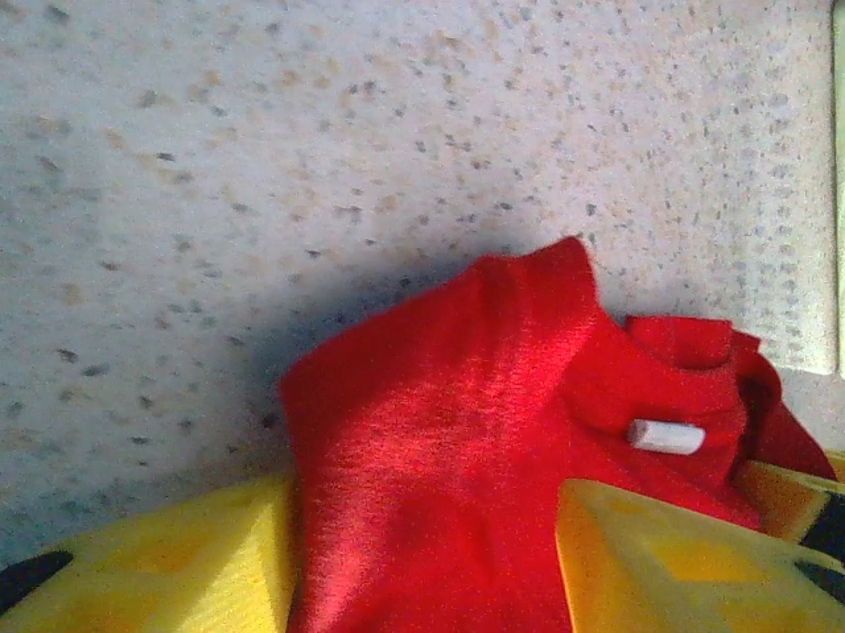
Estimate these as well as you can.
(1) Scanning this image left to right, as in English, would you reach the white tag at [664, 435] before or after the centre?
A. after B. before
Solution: A.
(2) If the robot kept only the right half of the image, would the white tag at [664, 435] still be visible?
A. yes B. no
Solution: A.
